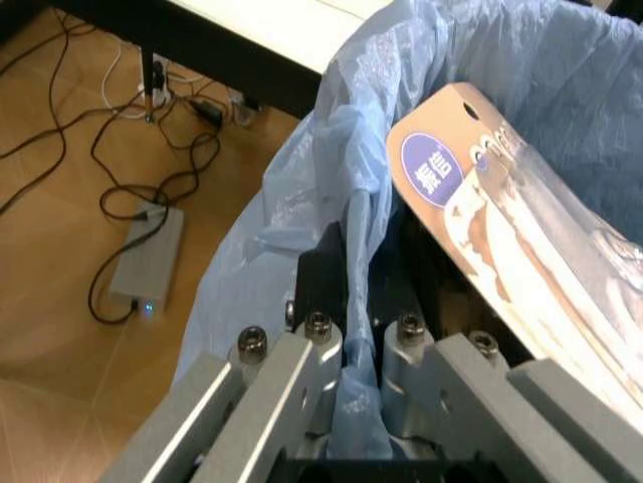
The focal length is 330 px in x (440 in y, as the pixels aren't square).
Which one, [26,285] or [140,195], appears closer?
[26,285]

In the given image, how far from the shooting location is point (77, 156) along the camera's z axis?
3.404 ft

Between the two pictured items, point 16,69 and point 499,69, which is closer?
point 499,69

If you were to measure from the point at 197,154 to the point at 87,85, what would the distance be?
0.442 m

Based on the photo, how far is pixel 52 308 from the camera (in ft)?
2.662

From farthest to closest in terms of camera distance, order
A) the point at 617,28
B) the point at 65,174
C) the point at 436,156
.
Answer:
the point at 65,174
the point at 617,28
the point at 436,156

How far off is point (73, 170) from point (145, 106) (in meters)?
0.327

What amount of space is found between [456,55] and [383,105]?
0.176 feet

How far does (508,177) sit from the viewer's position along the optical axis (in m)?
0.124

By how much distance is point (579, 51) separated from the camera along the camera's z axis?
14.8cm

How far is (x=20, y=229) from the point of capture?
2.867ft

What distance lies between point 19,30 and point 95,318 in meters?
0.983

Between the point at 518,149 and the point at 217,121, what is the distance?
1317 millimetres

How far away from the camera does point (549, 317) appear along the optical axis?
102 millimetres

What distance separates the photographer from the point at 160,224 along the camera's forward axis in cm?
97.1

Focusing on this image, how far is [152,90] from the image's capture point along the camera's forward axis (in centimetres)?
115.3

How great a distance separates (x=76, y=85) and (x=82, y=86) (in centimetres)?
1.9

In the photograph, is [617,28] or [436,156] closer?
[436,156]

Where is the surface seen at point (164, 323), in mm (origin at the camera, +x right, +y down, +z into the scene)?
(-422, 163, 885)

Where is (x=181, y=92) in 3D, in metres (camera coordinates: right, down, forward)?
(-0.567, -0.465, 1.336)

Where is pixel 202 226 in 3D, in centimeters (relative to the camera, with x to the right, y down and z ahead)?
(-38.2, -4.0, 106.5)

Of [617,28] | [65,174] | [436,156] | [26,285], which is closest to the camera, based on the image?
[436,156]

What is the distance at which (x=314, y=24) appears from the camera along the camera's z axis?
0.238 m
